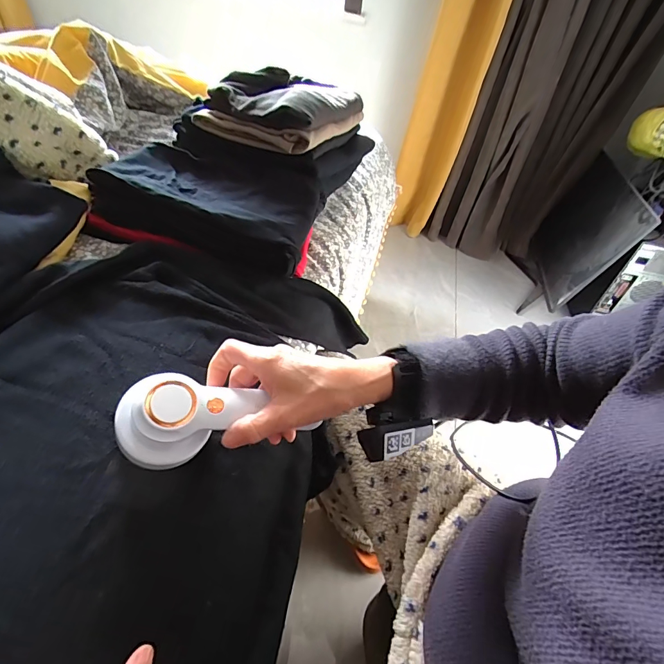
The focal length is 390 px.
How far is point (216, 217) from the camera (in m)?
0.53
